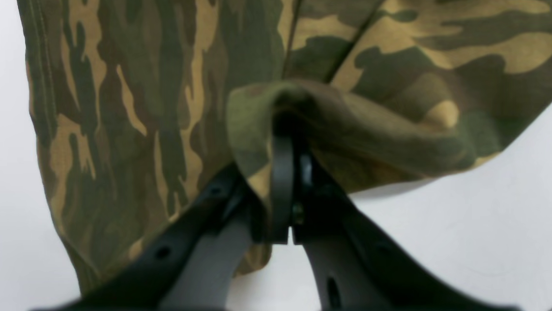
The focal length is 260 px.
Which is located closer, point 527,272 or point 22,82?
point 527,272

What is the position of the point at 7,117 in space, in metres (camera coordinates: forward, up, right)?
(0.218, 0.032, -0.226)

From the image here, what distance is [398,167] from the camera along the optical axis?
0.12 metres

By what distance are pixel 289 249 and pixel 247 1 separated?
0.462ft

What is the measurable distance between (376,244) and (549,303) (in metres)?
0.12

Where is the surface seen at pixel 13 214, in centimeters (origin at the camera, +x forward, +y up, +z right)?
(23.0, -5.3, -23.5)

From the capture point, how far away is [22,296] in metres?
0.24

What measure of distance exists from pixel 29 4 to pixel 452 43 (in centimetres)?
27.4

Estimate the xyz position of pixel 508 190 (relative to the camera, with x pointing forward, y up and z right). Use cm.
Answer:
(11.4, -1.5, 10.2)

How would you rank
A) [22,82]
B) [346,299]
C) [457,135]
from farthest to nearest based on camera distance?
[22,82]
[457,135]
[346,299]

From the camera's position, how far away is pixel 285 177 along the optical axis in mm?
91

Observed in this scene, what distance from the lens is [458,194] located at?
0.12 m

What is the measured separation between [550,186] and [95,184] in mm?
259

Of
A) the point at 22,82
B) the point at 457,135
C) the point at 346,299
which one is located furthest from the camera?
the point at 22,82

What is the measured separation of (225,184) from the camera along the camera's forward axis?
90mm

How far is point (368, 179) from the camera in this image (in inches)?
5.13

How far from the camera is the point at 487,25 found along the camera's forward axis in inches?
4.51

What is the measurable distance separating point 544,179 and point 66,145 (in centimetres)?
28.0

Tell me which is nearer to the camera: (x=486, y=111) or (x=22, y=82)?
(x=486, y=111)

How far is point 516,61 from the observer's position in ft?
0.36

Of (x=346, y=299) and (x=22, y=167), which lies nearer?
(x=346, y=299)

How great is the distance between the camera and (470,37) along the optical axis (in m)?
0.12
